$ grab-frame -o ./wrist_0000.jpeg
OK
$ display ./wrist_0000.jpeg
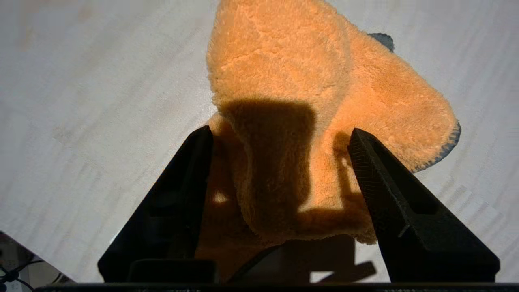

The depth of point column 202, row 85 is 17.9 centimeters.
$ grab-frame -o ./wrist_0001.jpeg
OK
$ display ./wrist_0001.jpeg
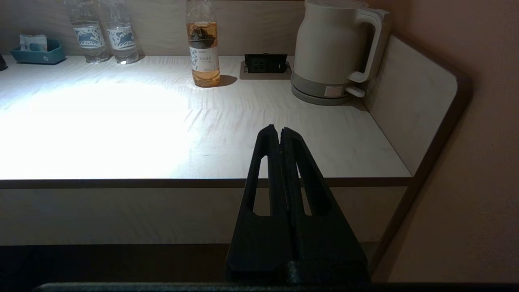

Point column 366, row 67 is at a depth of 48.0 centimeters.
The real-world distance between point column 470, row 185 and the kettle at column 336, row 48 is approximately 30.7 centimeters.
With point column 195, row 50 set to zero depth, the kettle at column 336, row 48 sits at -8.2 centimeters.
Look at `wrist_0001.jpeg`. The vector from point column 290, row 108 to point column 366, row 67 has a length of 16.4 centimeters.
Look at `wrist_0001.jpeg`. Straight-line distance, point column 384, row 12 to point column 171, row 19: 56.0 centimeters.
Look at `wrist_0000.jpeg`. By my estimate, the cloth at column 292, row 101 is 11.6 centimeters from the camera.
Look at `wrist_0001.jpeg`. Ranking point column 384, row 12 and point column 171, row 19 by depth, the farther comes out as point column 171, row 19.
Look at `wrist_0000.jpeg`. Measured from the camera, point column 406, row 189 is 8.7 centimeters away.
